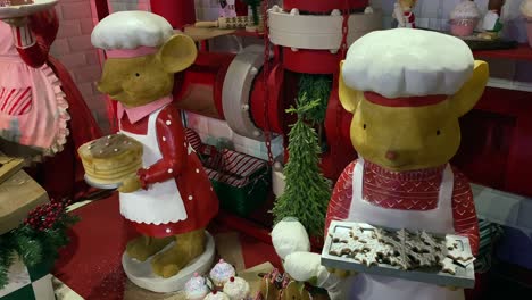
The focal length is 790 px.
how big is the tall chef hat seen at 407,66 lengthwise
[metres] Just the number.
0.30
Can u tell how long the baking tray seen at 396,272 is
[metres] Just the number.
0.35
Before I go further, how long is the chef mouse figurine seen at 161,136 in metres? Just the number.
0.79
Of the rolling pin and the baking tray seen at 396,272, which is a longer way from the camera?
rolling pin
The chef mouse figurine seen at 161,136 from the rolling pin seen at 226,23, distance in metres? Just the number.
0.50
